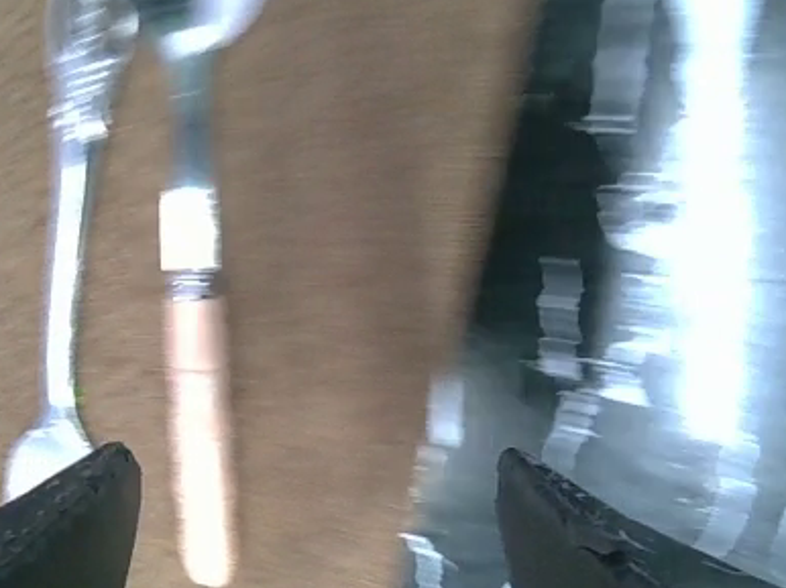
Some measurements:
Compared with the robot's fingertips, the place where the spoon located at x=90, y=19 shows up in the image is higher.
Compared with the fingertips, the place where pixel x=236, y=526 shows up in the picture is lower.
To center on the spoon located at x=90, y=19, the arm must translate left.
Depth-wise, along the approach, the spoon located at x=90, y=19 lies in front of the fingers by 6.6 centimetres.
